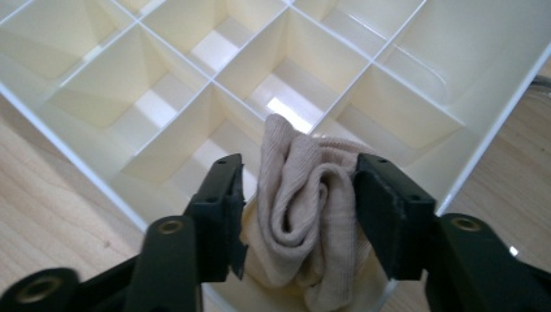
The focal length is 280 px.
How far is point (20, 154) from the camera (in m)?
0.19
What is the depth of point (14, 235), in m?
0.17
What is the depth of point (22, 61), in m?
0.18
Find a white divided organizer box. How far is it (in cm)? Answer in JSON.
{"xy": [148, 81], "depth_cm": 19.1}
